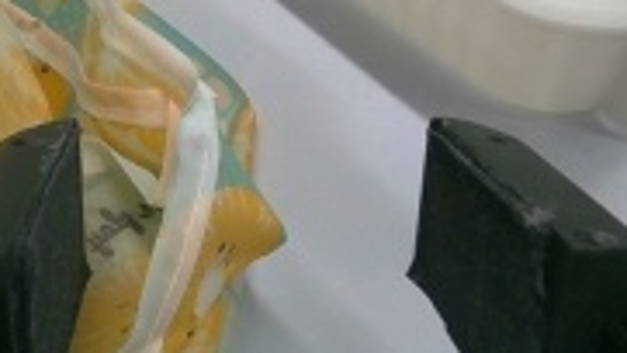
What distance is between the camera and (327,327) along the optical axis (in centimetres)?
15.6

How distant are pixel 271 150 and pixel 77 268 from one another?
8.8cm

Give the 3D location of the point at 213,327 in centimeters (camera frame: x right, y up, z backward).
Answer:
(-1.5, -2.2, -11.0)

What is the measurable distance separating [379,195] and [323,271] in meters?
0.021

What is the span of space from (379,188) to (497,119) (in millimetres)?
31

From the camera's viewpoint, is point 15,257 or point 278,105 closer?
point 15,257

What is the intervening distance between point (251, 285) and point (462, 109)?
6.3cm

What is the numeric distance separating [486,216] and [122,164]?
6.4cm

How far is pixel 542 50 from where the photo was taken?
0.152 m

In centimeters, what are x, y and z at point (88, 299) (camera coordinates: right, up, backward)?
(-3.0, -1.6, -9.8)

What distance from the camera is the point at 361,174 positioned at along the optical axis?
17.2 cm

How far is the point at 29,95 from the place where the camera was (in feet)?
0.373

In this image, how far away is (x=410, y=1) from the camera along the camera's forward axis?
0.561 feet

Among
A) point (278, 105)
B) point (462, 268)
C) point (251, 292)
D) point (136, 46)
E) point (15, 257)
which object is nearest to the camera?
point (15, 257)

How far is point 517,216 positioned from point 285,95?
11.2 centimetres

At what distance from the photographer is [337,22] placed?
192mm

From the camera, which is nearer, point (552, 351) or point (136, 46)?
point (552, 351)

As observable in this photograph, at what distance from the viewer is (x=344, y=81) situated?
184 mm

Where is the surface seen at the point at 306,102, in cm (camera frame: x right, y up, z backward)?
(-0.2, 1.8, -18.2)

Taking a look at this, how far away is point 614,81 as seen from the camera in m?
0.158

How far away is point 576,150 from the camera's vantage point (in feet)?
0.562

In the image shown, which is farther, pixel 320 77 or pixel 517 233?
pixel 320 77

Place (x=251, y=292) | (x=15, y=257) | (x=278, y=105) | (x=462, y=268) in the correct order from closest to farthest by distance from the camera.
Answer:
(x=15, y=257) < (x=462, y=268) < (x=251, y=292) < (x=278, y=105)
